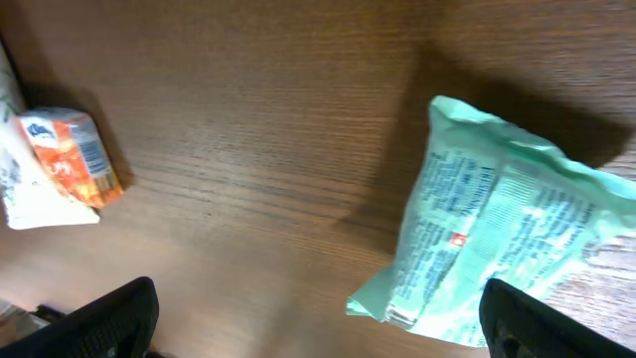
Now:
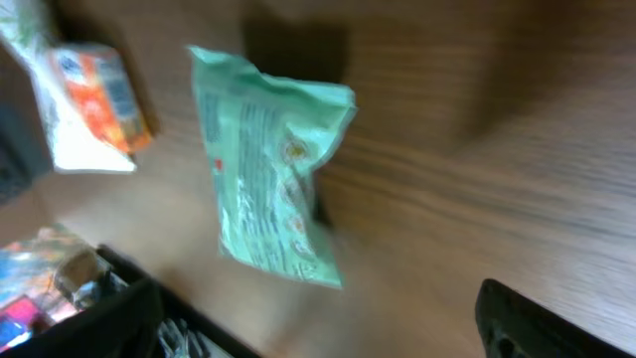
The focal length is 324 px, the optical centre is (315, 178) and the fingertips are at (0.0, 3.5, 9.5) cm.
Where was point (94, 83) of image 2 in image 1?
[67, 146]
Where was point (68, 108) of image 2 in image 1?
[34, 171]
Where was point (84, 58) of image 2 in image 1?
[56, 123]
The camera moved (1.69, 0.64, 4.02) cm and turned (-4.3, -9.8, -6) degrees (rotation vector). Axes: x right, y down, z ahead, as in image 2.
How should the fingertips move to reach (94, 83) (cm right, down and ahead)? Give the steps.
Same point in image 1: (67, 146)
Lens distortion: small
Corrected for the turn = (67, 146) rotated by (4.3, 9.8, 6) degrees = (148, 105)
Parallax in x = 148 - 94 = 54 px
Pixels from centre = 148 - 315 = -167 px
Depth = (focal length * move right - pixels from centre * move ahead) / parallax = (324 * 1.69 - (-167) * 4.02) / 54 = (547.56 - (-671.34)) / 54 = 1218.9 / 54 = 22.6 cm
Right of the camera: about -15.6 cm
Down from the camera: about -6.7 cm
From the fingertips = (right, down, depth) - fingertips = (-15.6, -6.7, 22.6) - (0.0, 3.5, 9.5) = (-15.6, -10.2, 13.1) cm
Would closing now pinch that exact spot? no
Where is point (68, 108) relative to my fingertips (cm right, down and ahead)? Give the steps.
Same point in image 1: (34, 171)
Lens distortion: small
Corrected for the turn = (34, 171) rotated by (4.3, 9.8, 6) degrees = (121, 125)
Parallax in x = 121 - 68 = 53 px
Pixels from centre = 121 - 315 = -194 px
Depth = (focal length * move right - pixels from centre * move ahead) / parallax = (324 * 1.69 - (-194) * 4.02) / 53 = (547.56 - (-779.88)) / 53 = 1327.44 / 53 = 25.0 cm
Right of the camera: about -19.3 cm
Down from the camera: about -5.5 cm
From the fingertips = (right, down, depth) - fingertips = (-19.3, -5.5, 25.0) - (0.0, 3.5, 9.5) = (-19.3, -9.0, 15.5) cm
Would closing now pinch that exact spot? no
